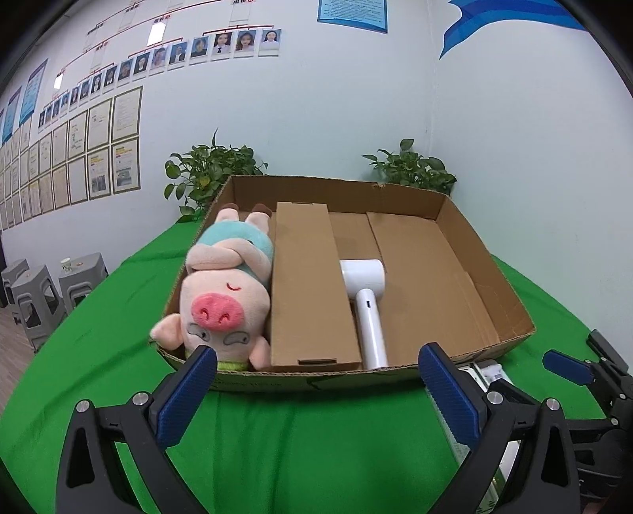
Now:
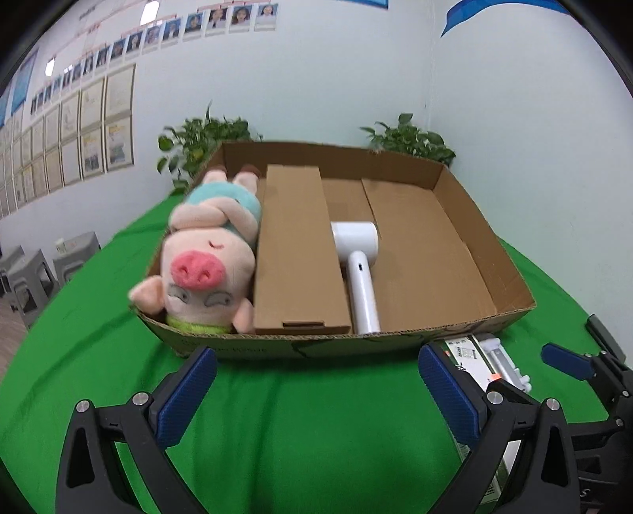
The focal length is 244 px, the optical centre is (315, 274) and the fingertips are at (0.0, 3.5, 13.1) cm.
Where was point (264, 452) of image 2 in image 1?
[280, 476]
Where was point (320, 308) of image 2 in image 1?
[332, 346]
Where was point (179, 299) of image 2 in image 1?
[198, 337]
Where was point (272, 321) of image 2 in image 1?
[288, 359]
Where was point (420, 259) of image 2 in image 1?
[425, 291]
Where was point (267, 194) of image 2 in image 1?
[278, 233]
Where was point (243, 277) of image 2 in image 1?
[260, 317]
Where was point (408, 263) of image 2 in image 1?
[413, 297]
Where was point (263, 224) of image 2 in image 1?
[276, 264]
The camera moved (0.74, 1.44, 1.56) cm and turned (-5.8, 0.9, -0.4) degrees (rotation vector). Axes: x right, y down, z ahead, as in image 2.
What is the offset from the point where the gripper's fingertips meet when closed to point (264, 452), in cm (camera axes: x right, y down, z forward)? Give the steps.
Same point in image 1: (280, 476)
Lens distortion: too large to triangulate
Depth by eye ≈ 15.1 cm
Right of the camera ≈ -4.0 cm
Down from the camera ≈ 14.0 cm
Offset = (right, down, depth) - fingertips = (-4.0, 14.0, 15.1) - (0.0, 3.5, 13.1) = (-4.0, 10.5, 2.0) cm
Between the fingers? no
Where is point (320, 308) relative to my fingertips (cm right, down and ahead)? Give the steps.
Same point in image 1: (332, 346)
Lens distortion: too large to triangulate
Depth by eye ≈ 19.6 cm
Right of the camera = (x - centre x) · depth / focal length = (320 - 315) · 19.6 / 244 = 0.4 cm
Down from the camera = (y - centre y) · depth / focal length = (308 - 274) · 19.6 / 244 = 2.7 cm
Offset = (right, down, depth) - fingertips = (0.4, 2.7, 19.6) - (0.0, 3.5, 13.1) = (0.4, -0.8, 6.5) cm
Between the fingers? no
